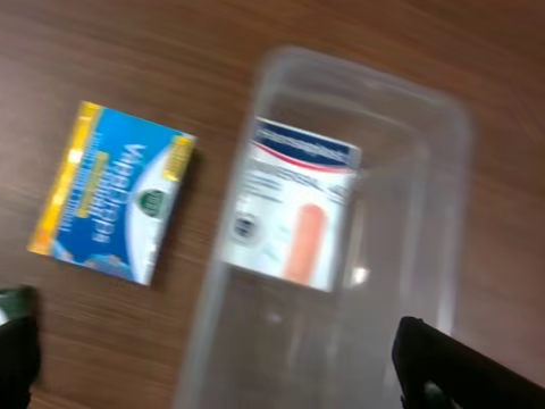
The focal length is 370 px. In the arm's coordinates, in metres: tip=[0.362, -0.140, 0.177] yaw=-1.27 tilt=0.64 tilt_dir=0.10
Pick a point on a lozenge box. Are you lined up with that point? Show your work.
Lozenge box: pixel (100, 227)
Spot straight below the gripper: (180, 290)
Gap right in the image ≈ -0.056 m
Gap up in the image ≈ 0.042 m
Image right, in the arm's axes = (cos(yaw), sin(yaw)) = (cos(-1.27), sin(-1.27)) = (0.296, -0.955)
Image up, in the arm's axes = (-sin(yaw), cos(yaw)) = (0.955, 0.296)
Move = gap right × image right + gap up × image up = -0.056 × (0.296, -0.955) + 0.042 × (0.955, 0.296) = (0.024, 0.066) m
Target = tip + move = (0.362, -0.140) + (0.024, 0.066) = (0.386, -0.074) m
Length of the move = √(0.024² + 0.066²) = 0.070 m
Lined up (within 0.02 m)? 0.070 ≥ 0.02, so no
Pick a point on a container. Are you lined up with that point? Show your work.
Container: pixel (290, 347)
Spot straight below the gripper: (180, 290)
Gap right in the image ≈ 0.086 m
Gap up in the image ≈ -0.043 m
Image right, in the arm's axes = (cos(yaw), sin(yaw)) = (cos(-1.27), sin(-1.27)) = (0.296, -0.955)
Image up, in the arm's axes = (-sin(yaw), cos(yaw)) = (0.955, 0.296)
Move = gap right × image right + gap up × image up = 0.086 × (0.296, -0.955) + (-0.043) × (0.955, 0.296) = (-0.016, -0.095) m
Target = tip + move = (0.362, -0.140) + (-0.016, -0.095) = (0.346, -0.235) m
Length of the move = √((-0.016)² + (-0.095)²) = 0.096 m
Lined up (within 0.02 m)? 0.096 ≥ 0.02, so no
